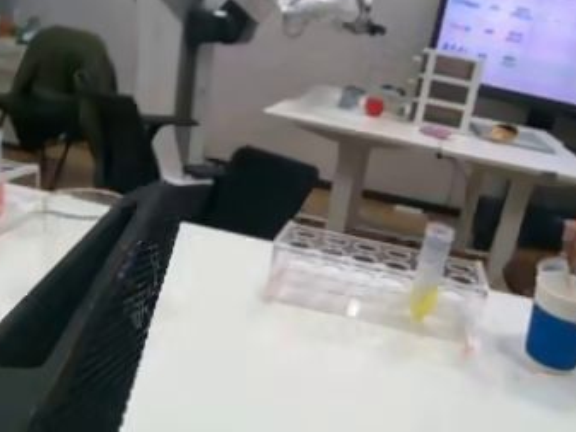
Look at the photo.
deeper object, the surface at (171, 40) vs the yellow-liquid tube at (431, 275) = The surface at (171, 40).
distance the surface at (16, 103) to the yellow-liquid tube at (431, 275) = 277 centimetres.
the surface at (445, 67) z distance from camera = 205 centimetres.
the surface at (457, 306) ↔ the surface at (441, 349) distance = 7 centimetres.
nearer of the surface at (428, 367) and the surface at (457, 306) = The surface at (428, 367).
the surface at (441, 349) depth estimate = 58 centimetres.
